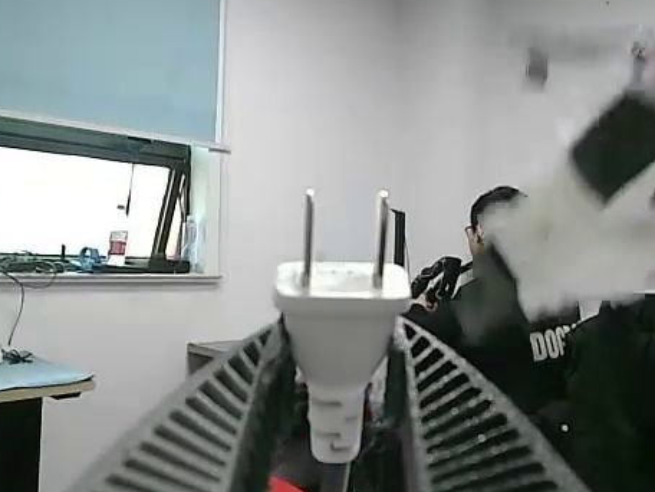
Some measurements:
Operator: Who's farther from the camera here, the spot at x=348, y=74 or the spot at x=112, y=181? Use a full sentence.
Robot: Between the spot at x=112, y=181 and the spot at x=348, y=74, the one that lies farther from the camera is the spot at x=348, y=74.
Operator: Checking: how far is the spot at x=138, y=134 from the spot at x=269, y=118 in m? Use a full sentence.
Robot: A straight line from the spot at x=138, y=134 to the spot at x=269, y=118 would be 0.55 m long.
Operator: The spot at x=138, y=134 — depth in m? Use a full sentence.
Robot: The spot at x=138, y=134 has a depth from the camera of 2.08 m.
Operator: how far away is the spot at x=269, y=118 from the camera in this shot
[m] Use a full sentence.
Robot: Looking through the camera, the spot at x=269, y=118 is about 2.45 m away.
Operator: How far off is the spot at x=247, y=278 from whoever took this picture in m? Use a full sentence.
Robot: From the look of it, the spot at x=247, y=278 is 2.46 m from the camera.
Operator: From the camera, how far is the spot at x=231, y=307 in m? Use a full sentence.
Robot: In this image, the depth of the spot at x=231, y=307 is roughly 2.42 m.
